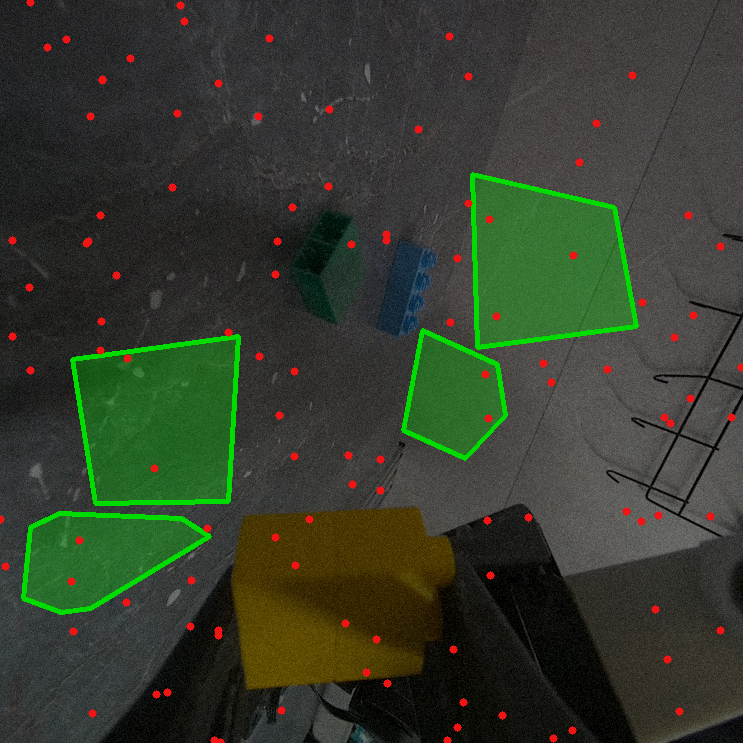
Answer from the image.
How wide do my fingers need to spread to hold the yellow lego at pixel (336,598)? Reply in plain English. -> 4.1 cm, roughly.
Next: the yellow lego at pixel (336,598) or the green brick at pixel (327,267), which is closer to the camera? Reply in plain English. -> The yellow lego is in front.
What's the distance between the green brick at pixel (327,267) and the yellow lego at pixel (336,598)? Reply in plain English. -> About 11.9 cm, straight-line.
